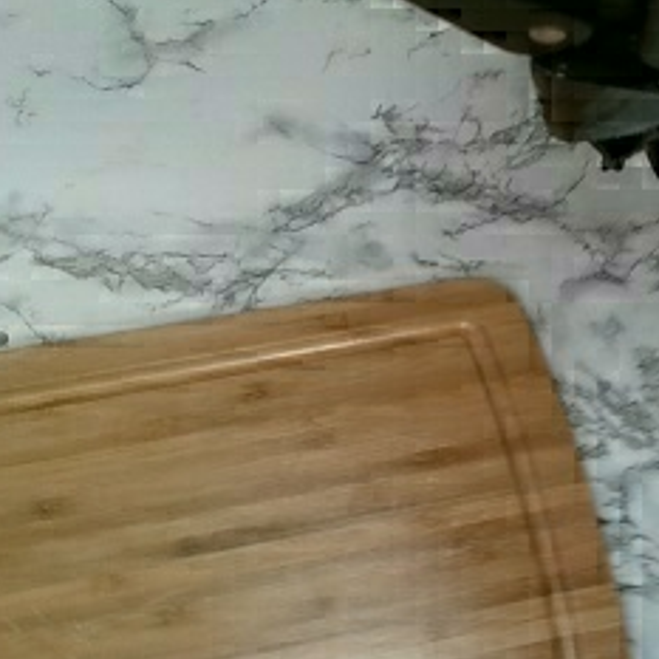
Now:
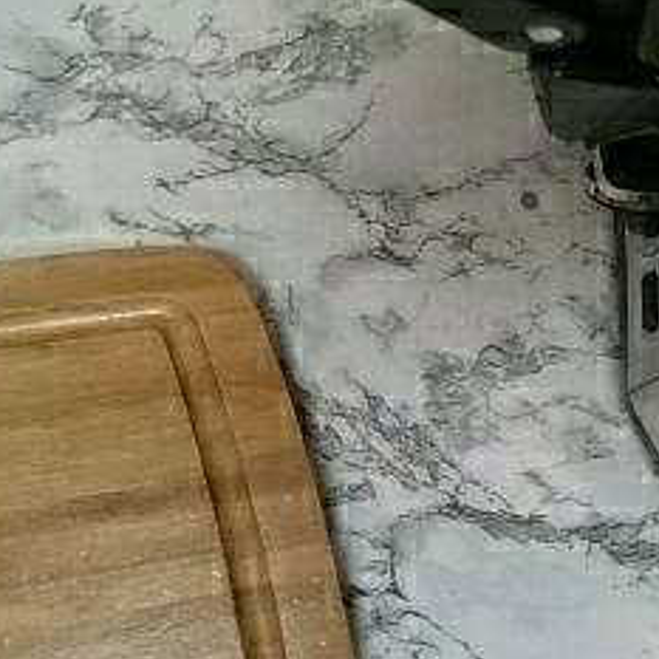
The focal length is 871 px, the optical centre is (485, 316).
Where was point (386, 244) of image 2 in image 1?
[605, 268]
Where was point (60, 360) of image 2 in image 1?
[400, 359]
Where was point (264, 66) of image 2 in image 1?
[509, 141]
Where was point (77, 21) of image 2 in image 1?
[378, 118]
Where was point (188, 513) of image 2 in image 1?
[490, 461]
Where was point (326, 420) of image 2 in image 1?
[570, 399]
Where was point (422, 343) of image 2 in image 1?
[636, 341]
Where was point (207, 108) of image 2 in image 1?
[473, 176]
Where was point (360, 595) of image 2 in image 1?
[604, 523]
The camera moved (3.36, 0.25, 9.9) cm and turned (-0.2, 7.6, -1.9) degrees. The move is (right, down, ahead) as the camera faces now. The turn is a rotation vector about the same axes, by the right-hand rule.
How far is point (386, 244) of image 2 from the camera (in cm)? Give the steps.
In image 1: (605, 268)
Lens distortion: small
With the camera's turn undone = (605, 268) rotated by (0.2, -7.6, 1.9) degrees = (490, 267)
Disparity in x = 490 - 386 = 104 px
Pixels from centre = 490 - 485 = 5 px
Depth = (focal length * move right - pixels from centre * move ahead) / disparity = (871 * 3.36 - 5 * 9.9) / 104 = (2926.56 - 49.5) / 104 = 2877.06 / 104 = 27.7 cm
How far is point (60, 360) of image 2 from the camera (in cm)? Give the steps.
In image 1: (400, 359)
Lens distortion: small
With the camera's turn undone = (400, 359) rotated by (0.2, -7.6, 1.9) degrees = (280, 352)
Disparity in x = 280 - 60 = 220 px
Pixels from centre = 280 - 485 = -205 px
Depth = (focal length * move right - pixels from centre * move ahead) / disparity = (871 * 3.36 - (-205) * 9.9) / 220 = (2926.56 - (-2029.5)) / 220 = 4956.06 / 220 = 22.5 cm
